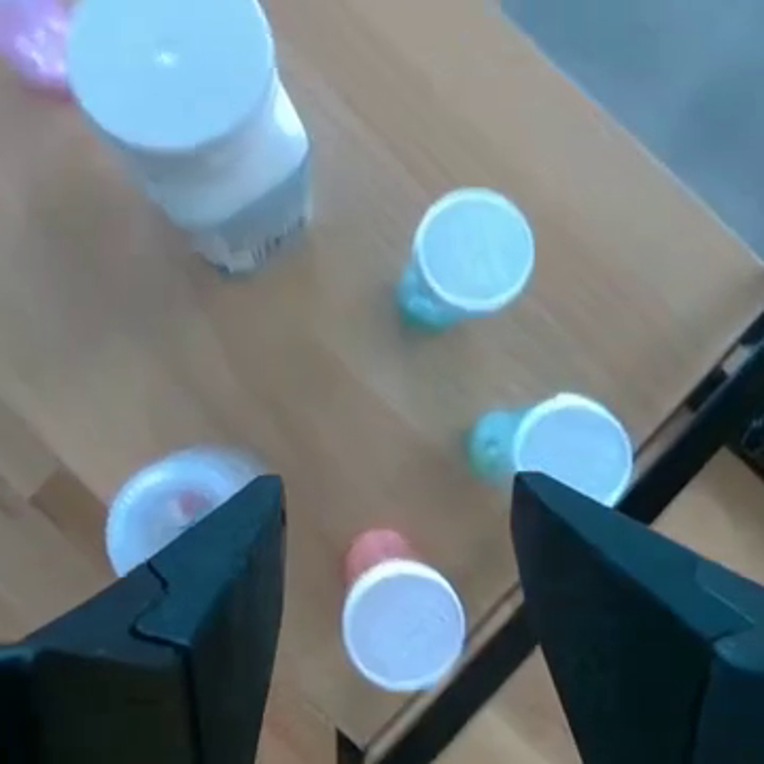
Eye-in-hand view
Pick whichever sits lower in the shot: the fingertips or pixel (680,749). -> pixel (680,749)
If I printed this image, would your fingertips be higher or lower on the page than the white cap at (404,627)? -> higher
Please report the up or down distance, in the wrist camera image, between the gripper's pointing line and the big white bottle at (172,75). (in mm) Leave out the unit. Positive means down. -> -65
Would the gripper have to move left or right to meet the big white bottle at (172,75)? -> left
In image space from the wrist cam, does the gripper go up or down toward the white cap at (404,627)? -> down
